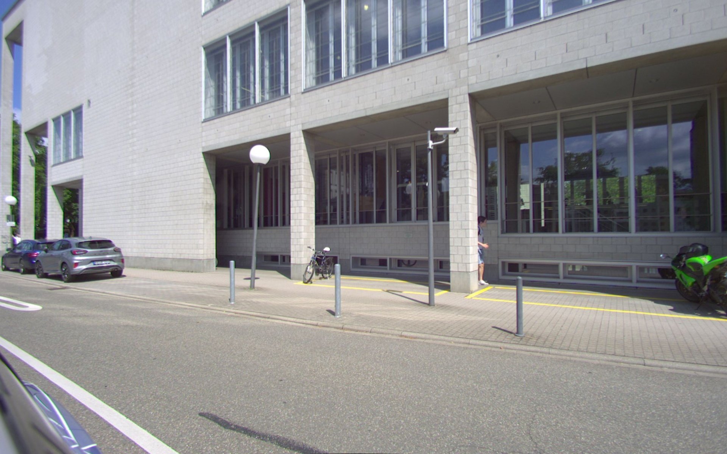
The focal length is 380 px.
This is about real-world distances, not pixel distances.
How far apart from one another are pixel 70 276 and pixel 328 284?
29.5ft

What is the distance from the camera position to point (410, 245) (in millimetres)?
12702

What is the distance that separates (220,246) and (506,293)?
1392cm

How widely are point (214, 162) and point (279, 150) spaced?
10.4 ft

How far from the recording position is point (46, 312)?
26.2ft

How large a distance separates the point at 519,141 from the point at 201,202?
1259cm

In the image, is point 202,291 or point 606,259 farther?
point 202,291

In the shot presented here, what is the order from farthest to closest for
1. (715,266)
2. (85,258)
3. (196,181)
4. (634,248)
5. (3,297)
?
(196,181), (85,258), (3,297), (634,248), (715,266)

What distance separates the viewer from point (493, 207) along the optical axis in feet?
39.2

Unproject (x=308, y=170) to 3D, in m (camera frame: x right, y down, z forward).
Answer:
(-1.60, -1.74, 12.36)

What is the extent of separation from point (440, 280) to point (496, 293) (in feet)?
9.89

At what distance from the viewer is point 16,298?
34.0ft

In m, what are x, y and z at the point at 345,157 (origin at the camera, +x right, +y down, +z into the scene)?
(-0.48, -2.63, 14.90)

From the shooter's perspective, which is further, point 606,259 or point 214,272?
point 214,272

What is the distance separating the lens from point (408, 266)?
13.4m

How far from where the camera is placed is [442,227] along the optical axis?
12.1 m

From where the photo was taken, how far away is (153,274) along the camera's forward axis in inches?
649

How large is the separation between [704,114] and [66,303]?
17837 millimetres

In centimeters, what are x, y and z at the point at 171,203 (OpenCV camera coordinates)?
(-799, -91, 1623)

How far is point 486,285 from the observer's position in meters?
10.3

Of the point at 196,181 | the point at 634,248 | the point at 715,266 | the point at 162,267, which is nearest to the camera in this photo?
the point at 715,266

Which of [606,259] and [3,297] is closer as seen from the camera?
[606,259]

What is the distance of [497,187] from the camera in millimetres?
11106
